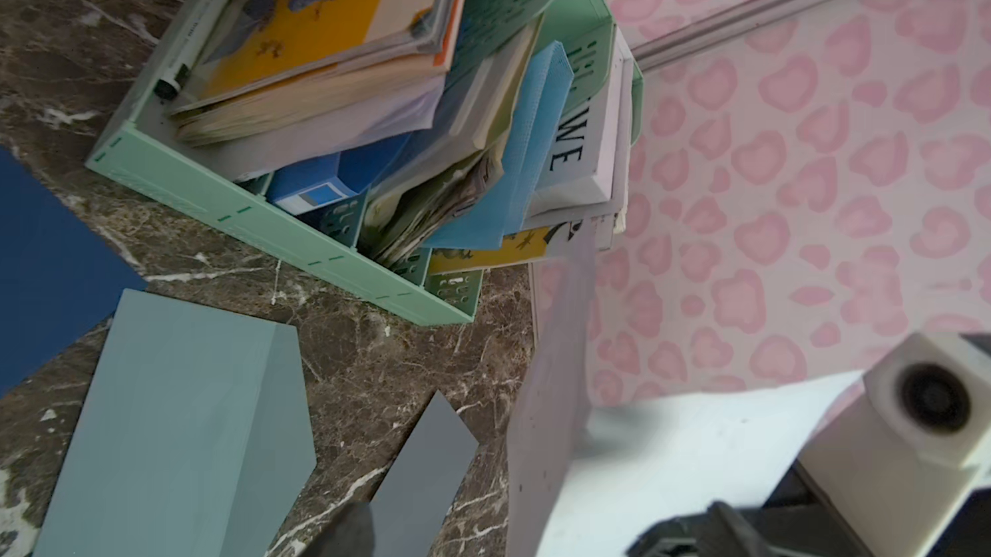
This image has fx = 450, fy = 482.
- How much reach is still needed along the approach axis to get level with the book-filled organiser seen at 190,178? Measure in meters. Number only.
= 0.239
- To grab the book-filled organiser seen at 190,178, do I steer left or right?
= left
